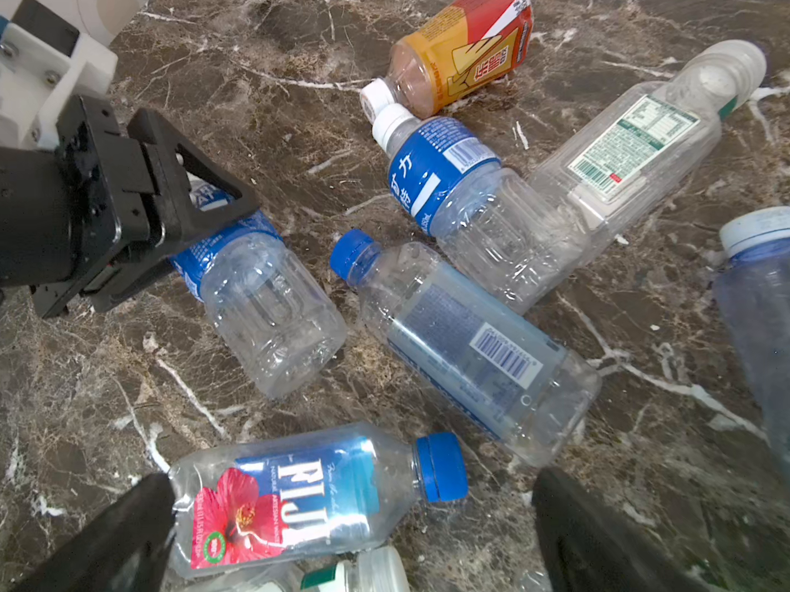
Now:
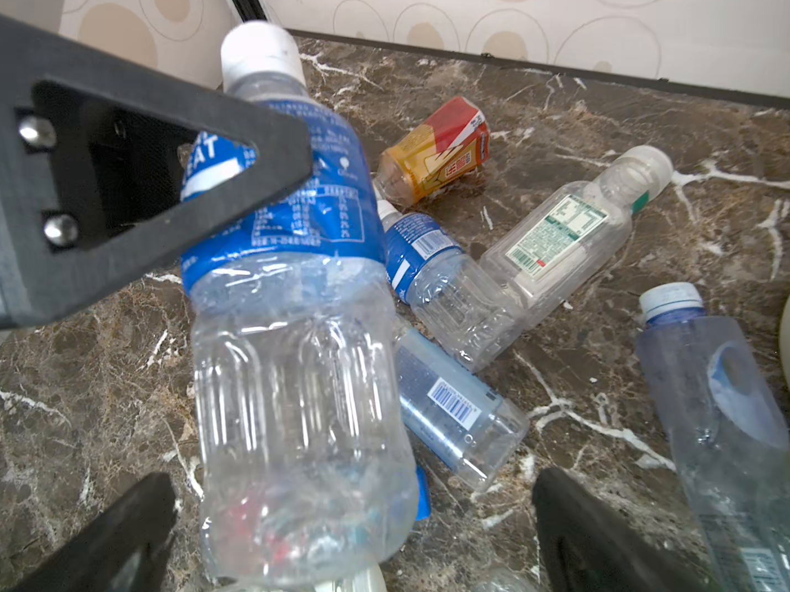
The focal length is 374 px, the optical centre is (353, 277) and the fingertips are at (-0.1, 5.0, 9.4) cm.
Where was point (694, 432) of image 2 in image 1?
[785, 387]
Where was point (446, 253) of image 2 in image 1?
[488, 166]
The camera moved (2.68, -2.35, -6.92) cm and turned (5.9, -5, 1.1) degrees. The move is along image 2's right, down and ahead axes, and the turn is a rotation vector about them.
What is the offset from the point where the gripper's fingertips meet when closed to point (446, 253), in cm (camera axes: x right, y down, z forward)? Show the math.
In image 1: (488, 166)
Lens distortion: small
Corrected for the turn = (488, 166) rotated by (-5.9, 5, -1.1) degrees = (520, 201)
Disparity in x = 520 − 446 = 74 px
Pixels from centre = 520 − 353 = 167 px
Depth = (focal length × move right − pixels from centre × move ahead) ÷ disparity = (374 × 2.68 − 167 × (-6.92)) ÷ 74 = (1002.32 − (-1155.64)) ÷ 74 = 2157.96 ÷ 74 = 29.2 cm
Right of the camera = (x − centre x) × depth ÷ focal length = (446 − 353) × 29.2 ÷ 374 = 7.3 cm
Down from the camera = (y − centre y) × depth ÷ focal length = (253 − 277) × 29.2 ÷ 374 = -1.9 cm
From the fingertips = (right, down, depth) − fingertips = (7.3, -1.9, 29.2) − (-0.1, 5.0, 9.4) = (7.4, -6.9, 19.8) cm
Between the fingers? no
